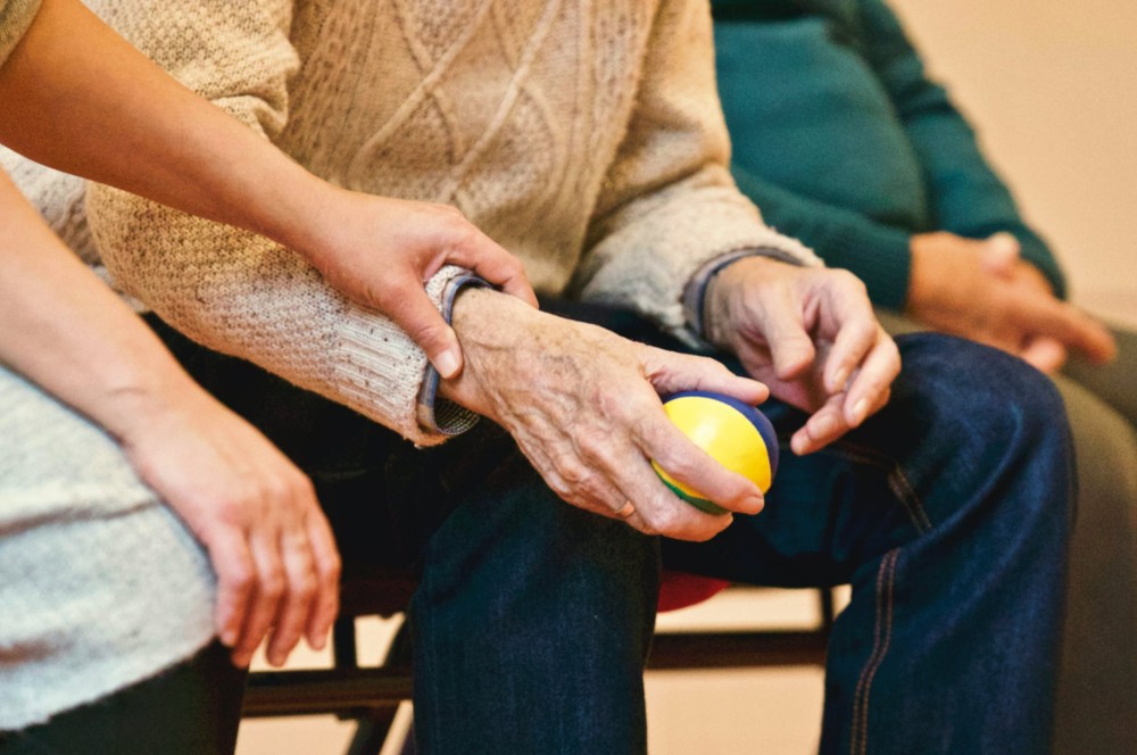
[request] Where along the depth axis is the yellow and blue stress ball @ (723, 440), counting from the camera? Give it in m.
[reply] 0.777 meters
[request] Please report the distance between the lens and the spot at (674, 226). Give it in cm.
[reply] 104.0 centimeters
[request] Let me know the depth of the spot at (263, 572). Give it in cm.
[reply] 69.3 centimeters
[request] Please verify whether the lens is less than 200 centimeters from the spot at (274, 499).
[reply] Yes
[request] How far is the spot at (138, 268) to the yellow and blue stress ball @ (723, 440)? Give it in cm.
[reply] 30.6 centimeters
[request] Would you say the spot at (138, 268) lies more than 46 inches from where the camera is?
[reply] No
